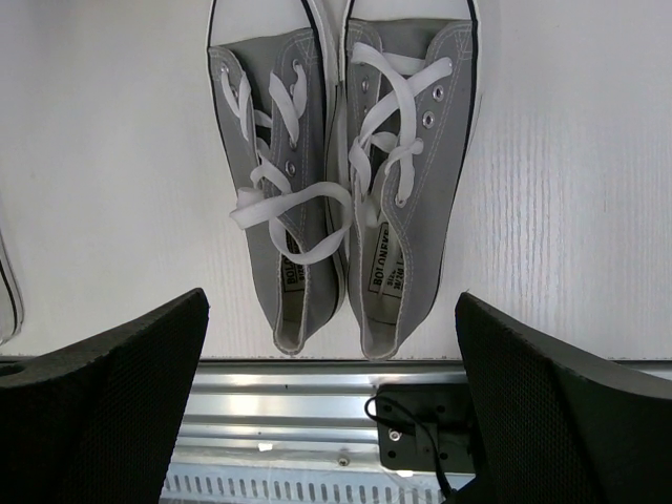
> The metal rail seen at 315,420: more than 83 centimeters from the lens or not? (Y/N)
N
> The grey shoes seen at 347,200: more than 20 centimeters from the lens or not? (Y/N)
Y
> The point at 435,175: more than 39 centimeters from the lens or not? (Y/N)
N
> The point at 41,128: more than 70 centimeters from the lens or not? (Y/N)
N
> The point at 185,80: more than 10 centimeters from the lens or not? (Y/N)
Y
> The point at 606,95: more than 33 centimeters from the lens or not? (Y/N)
N
